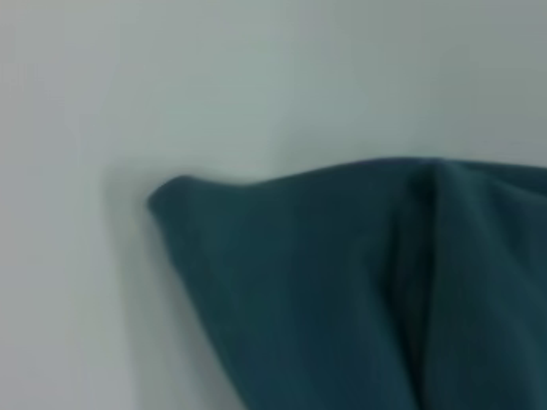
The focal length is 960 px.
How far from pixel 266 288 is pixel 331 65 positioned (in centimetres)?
7.3

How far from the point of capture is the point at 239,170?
0.823 feet

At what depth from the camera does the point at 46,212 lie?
225 mm

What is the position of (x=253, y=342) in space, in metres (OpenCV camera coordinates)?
(-0.005, 0.033, 0.230)

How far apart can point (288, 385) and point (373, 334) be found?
0.085ft

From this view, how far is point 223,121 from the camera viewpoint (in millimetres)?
255

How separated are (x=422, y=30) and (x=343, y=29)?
0.089ft

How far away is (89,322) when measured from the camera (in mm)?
219

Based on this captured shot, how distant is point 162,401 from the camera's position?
21.9 cm

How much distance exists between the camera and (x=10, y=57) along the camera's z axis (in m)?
0.237

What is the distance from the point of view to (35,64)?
23.9cm

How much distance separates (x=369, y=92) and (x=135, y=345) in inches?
4.06

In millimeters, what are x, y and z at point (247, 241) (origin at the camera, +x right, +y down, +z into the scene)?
(-7, 9, 240)

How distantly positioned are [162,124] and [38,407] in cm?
7.9

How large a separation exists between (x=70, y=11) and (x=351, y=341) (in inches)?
4.33

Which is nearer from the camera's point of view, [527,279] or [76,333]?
[76,333]

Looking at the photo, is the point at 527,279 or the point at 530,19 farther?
the point at 530,19

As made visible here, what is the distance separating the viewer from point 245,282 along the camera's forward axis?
0.235 meters

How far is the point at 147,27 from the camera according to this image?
10.09 inches

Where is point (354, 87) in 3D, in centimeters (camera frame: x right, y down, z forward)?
(2.3, -3.3, 27.5)

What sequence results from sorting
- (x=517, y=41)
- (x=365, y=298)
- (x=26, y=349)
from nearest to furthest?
(x=26, y=349) < (x=365, y=298) < (x=517, y=41)

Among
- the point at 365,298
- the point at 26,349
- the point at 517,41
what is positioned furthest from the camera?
the point at 517,41

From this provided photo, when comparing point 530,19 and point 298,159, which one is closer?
point 298,159
